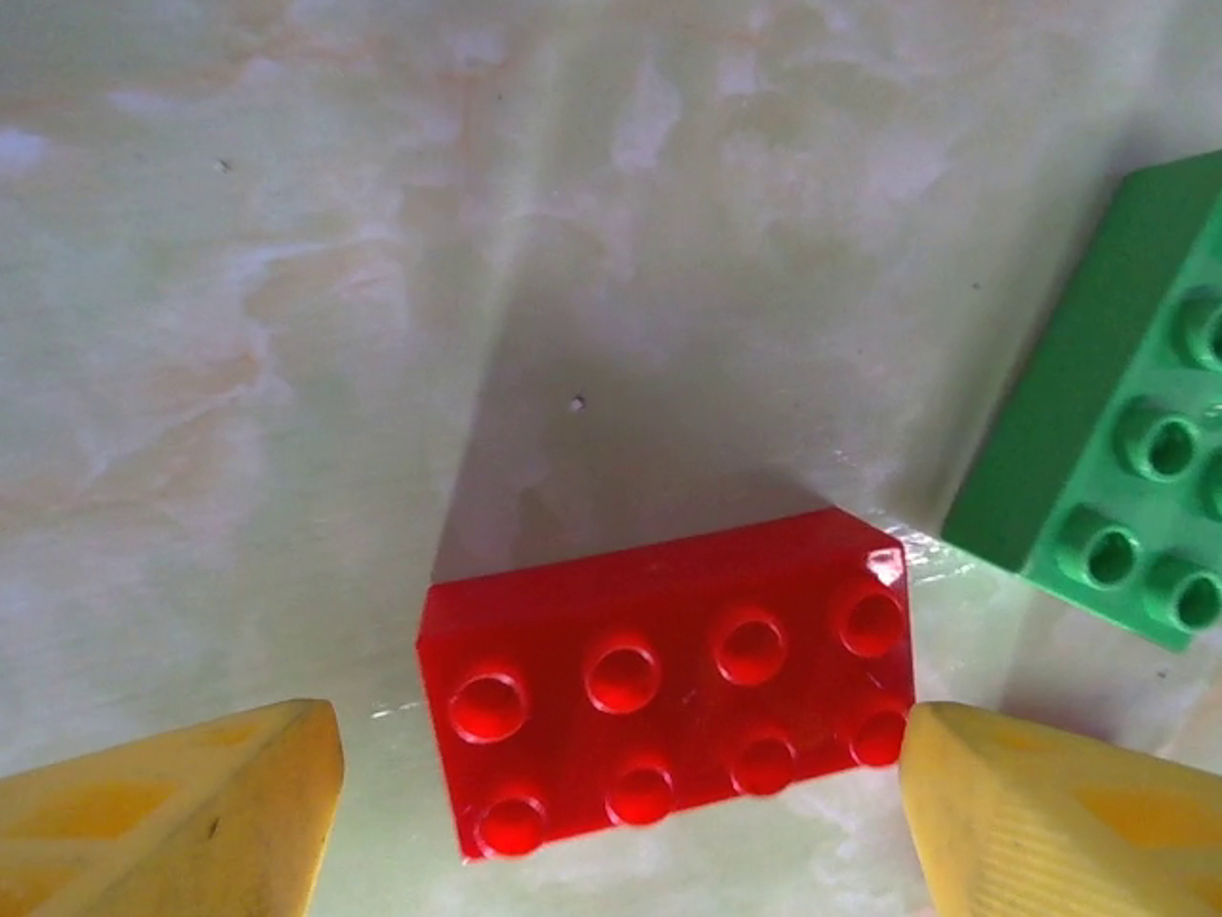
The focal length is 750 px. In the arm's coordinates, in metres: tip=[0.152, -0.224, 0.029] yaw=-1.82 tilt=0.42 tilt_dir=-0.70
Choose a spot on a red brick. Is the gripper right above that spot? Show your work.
Red brick: at (669, 669)
Going straight down, the gripper lands at: (619, 692)
Offset right in the picture ~ 0.006 m
Offset up in the picture ~ 0.004 m
Picture right, in the arm's axes = (cos(yaw), sin(yaw)) = (cos(-1.82), sin(-1.82)) = (-0.247, -0.969)
Picture up, in the arm's axes = (-sin(yaw), cos(yaw)) = (0.969, -0.247)
Move = offset right * picture right + offset up * picture up = 0.006 * (-0.247, -0.969) + 0.004 * (0.969, -0.247) = (0.002, -0.007) m
Target = tip + move = (0.152, -0.224) + (0.002, -0.007) = (0.154, -0.231) m
Length of the move = sqrt(0.002**2 + (-0.007)**2) = 0.007 m
Lined up (within 0.02 m)? 0.007 < 0.02, so yes
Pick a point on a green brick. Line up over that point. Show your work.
Green brick: at (1116, 423)
Going straight down, the gripper lands at: (619, 692)
Offset right in the picture ~ 0.068 m
Offset up in the picture ~ 0.034 m
Picture right, in the arm's axes = (cos(yaw), sin(yaw)) = (cos(-1.82), sin(-1.82)) = (-0.247, -0.969)
Picture up, in the arm's axes = (-sin(yaw), cos(yaw)) = (0.969, -0.247)
Move = offset right * picture right + offset up * picture up = 0.068 * (-0.247, -0.969) + 0.034 * (0.969, -0.247) = (0.016, -0.074) m
Target = tip + move = (0.152, -0.224) + (0.016, -0.074) = (0.168, -0.298) m
Length of the move = sqrt(0.016**2 + (-0.074)**2) = 0.076 m
Already lined up (within 0.02 m)? 0.076 >= 0.02, so no
